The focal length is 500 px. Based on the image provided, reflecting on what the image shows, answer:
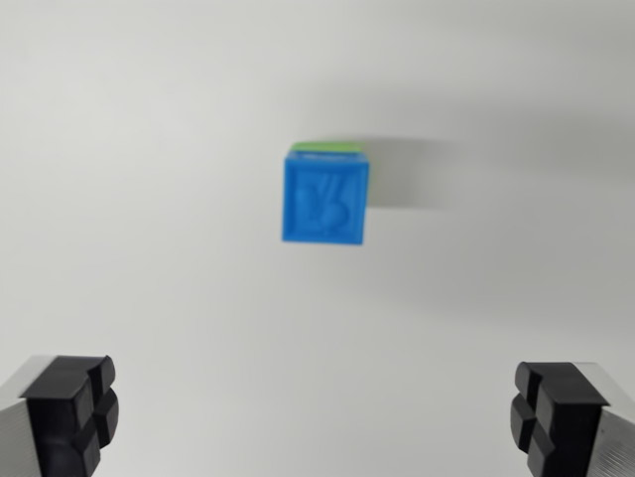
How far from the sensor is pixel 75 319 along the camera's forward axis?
1.518 feet

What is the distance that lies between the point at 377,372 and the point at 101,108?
33.3cm

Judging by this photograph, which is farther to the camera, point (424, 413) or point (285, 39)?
point (424, 413)

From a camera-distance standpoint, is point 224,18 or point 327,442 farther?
point 327,442

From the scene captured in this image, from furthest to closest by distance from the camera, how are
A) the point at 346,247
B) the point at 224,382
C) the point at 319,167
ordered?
the point at 224,382
the point at 346,247
the point at 319,167

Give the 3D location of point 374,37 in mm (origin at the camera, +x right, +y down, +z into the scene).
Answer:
(39, -158, 393)

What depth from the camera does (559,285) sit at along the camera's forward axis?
0.448m

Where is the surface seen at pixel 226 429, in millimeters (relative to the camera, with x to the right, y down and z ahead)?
(-96, 185, 494)

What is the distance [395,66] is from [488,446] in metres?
0.368

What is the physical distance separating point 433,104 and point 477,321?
0.197 meters

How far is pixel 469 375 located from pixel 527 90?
0.257 metres

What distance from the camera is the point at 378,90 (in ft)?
1.326

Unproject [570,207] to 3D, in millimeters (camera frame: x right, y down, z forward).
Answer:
(208, -28, 429)

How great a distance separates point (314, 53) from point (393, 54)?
0.062m

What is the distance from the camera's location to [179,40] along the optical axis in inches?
15.59

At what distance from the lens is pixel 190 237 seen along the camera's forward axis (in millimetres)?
439

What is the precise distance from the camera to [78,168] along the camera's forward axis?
42.4cm

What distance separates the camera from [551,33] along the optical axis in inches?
15.41

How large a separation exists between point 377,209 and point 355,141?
60 mm

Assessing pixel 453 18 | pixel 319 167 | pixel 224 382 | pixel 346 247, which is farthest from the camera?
pixel 224 382

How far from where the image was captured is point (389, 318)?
1.507 ft

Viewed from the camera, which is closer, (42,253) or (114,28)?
(114,28)

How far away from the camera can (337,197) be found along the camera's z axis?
320mm
